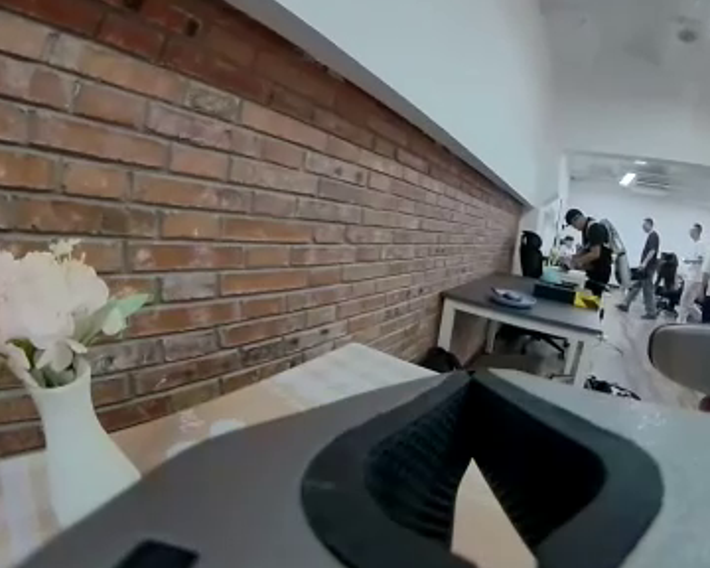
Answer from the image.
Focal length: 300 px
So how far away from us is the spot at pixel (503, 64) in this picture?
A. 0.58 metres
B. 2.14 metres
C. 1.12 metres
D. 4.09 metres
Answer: C
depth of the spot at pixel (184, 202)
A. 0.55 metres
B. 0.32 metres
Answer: A
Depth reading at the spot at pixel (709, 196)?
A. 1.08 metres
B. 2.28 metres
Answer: B
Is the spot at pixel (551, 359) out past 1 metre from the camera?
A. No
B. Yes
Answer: B
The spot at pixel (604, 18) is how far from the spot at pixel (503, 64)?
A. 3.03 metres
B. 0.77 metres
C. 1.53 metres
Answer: C
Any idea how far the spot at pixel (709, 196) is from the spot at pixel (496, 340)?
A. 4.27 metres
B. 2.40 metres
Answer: A
